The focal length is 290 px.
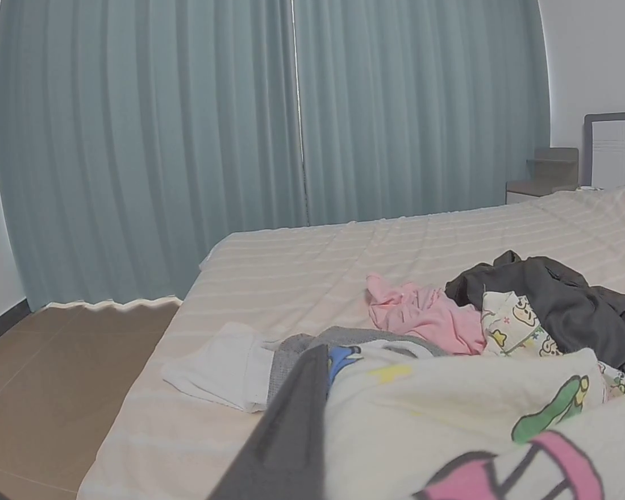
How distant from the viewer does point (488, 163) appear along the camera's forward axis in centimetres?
152.5

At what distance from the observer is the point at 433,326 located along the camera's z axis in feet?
1.212

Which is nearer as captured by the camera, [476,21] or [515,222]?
[515,222]

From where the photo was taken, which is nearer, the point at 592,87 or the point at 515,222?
the point at 515,222

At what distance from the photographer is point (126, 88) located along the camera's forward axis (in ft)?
3.686

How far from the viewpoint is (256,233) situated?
113.6 centimetres

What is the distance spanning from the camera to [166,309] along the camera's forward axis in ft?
4.880

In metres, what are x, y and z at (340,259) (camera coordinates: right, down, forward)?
(0.074, 0.026, 0.804)

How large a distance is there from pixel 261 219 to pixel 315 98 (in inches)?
25.11

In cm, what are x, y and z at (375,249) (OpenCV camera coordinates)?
(18.4, 0.0, 85.1)

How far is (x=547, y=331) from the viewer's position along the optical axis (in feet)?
1.031

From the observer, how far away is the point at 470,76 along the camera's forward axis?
1338mm

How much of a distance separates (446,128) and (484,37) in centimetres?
64.1

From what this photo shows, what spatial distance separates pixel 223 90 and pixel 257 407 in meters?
1.300

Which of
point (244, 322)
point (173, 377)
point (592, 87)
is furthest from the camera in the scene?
point (592, 87)

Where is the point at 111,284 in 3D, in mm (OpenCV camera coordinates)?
(-1083, 221, 1442)

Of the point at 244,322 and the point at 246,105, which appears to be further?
the point at 246,105

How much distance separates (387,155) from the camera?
4.660ft

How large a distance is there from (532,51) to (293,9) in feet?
5.100

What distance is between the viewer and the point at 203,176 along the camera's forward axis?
1.320m

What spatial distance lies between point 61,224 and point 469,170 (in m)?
2.262

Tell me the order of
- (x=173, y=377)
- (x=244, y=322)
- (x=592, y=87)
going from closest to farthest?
1. (x=173, y=377)
2. (x=244, y=322)
3. (x=592, y=87)

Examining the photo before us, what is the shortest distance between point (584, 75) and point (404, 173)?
130.2cm
